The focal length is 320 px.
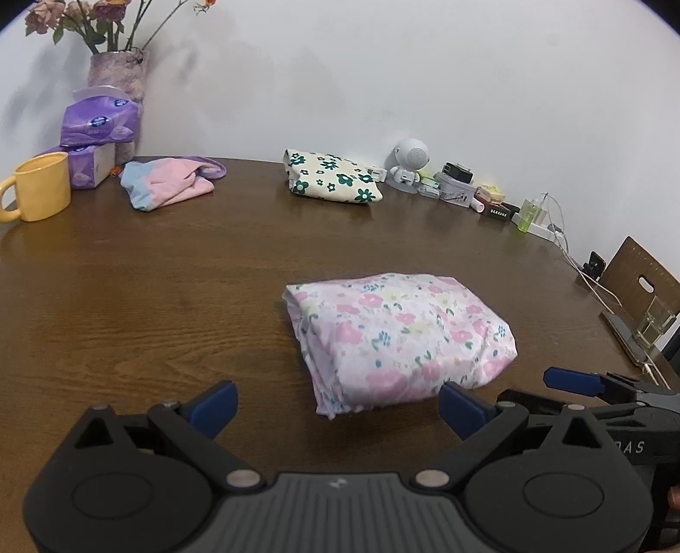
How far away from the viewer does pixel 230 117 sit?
62.1cm

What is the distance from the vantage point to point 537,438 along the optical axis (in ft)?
0.252

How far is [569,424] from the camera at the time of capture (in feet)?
0.229

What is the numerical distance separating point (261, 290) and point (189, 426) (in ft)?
0.731

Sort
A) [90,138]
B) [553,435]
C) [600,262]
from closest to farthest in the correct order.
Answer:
[553,435]
[90,138]
[600,262]

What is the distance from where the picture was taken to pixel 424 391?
0.200 meters

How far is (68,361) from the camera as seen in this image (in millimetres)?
166

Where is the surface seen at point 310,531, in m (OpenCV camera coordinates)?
(-0.005, 0.043, 0.041)

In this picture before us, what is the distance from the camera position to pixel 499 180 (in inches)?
34.71

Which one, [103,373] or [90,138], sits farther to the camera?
[90,138]

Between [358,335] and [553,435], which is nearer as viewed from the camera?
[553,435]

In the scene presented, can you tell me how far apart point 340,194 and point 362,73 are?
351 millimetres

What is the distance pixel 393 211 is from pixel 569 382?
44.5 centimetres

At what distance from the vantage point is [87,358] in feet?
0.575

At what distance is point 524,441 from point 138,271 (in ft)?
1.063

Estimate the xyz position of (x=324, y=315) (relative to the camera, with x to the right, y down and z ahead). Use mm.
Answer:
(-10, 26, 215)

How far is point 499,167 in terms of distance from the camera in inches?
33.73

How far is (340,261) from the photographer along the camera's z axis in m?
0.377

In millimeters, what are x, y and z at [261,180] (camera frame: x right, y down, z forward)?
(-142, -178, 559)

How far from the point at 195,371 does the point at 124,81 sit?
0.566 meters

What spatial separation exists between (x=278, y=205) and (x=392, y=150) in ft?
1.384

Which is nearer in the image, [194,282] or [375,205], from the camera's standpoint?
[194,282]

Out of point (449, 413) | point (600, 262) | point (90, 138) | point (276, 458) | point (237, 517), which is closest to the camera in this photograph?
point (237, 517)
